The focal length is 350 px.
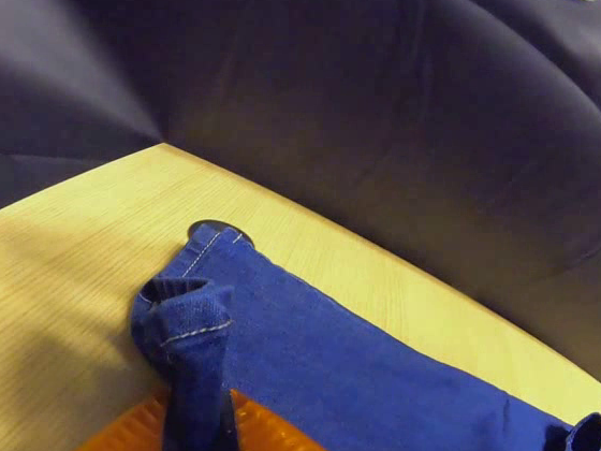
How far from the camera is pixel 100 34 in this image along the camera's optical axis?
10.57 inches

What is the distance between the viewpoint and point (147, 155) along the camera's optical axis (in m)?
0.335

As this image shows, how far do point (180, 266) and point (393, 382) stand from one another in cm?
16.4

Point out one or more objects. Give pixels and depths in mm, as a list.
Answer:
- leg (375, 380): 193 mm

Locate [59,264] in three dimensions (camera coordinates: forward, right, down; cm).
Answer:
(15.9, -13.5, 2.4)

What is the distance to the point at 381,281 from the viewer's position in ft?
1.043

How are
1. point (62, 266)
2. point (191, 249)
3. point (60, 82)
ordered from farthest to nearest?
point (60, 82) > point (191, 249) > point (62, 266)

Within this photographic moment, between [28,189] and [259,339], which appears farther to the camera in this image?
[28,189]

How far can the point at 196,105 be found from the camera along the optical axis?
334 millimetres

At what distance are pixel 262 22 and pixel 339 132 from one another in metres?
0.134

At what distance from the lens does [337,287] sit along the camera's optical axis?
0.909 feet

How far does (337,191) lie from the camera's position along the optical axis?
1.188ft

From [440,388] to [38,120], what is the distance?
481 mm

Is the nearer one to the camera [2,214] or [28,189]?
[2,214]

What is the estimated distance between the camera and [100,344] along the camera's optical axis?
0.440 ft

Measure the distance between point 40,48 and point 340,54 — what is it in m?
0.302

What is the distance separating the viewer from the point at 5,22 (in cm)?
19.5

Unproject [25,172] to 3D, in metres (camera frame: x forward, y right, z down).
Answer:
(0.301, -0.312, -0.079)
